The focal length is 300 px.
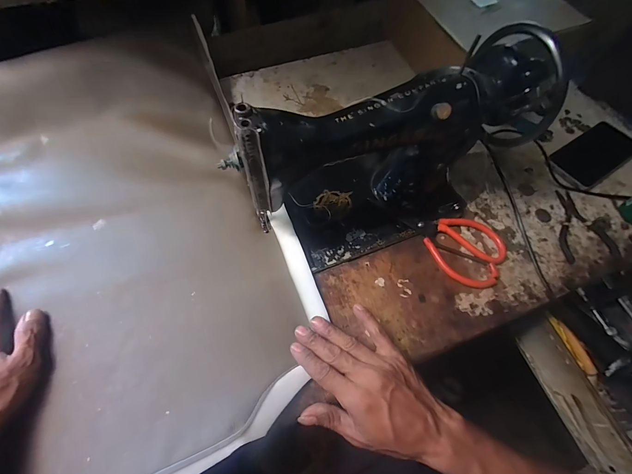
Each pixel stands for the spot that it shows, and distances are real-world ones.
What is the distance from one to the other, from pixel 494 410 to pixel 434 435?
882 millimetres

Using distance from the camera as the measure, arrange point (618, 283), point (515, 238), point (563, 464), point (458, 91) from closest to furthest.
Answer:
point (458, 91), point (515, 238), point (618, 283), point (563, 464)

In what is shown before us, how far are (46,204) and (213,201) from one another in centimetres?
22.3

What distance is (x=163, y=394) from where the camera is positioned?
0.32 metres

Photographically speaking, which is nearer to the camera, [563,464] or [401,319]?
[401,319]

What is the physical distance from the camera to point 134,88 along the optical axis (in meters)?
0.48

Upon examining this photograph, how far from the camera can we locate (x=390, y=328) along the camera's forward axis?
0.37 m

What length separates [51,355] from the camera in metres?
0.33

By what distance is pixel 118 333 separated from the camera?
13.69 inches

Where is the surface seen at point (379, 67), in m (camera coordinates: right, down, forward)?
(0.127, -0.337, 0.589)

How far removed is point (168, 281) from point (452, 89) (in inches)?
15.52

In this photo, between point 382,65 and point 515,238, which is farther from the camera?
point 382,65

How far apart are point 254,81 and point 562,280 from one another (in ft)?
1.96

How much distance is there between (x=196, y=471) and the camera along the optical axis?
0.28 m

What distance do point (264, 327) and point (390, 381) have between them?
0.15 metres

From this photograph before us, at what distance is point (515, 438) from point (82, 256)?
122.1 cm

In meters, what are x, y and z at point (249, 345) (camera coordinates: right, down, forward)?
(-0.078, 0.127, 0.346)

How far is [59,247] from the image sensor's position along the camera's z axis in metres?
0.39

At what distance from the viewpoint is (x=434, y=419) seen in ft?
0.97

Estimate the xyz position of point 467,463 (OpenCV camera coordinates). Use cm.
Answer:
(14.3, 21.3, 28.0)

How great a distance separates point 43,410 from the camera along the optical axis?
30.5 cm

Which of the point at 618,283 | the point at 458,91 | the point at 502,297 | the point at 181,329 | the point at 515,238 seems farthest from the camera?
the point at 618,283

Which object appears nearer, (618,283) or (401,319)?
(401,319)
